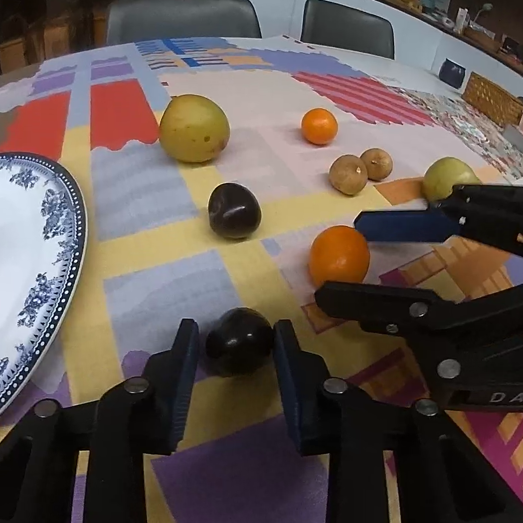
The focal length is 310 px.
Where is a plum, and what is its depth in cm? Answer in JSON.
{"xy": [239, 347], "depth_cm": 10.9}
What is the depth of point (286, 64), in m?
0.434
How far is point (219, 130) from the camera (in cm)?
18.9
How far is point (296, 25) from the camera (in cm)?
102.0
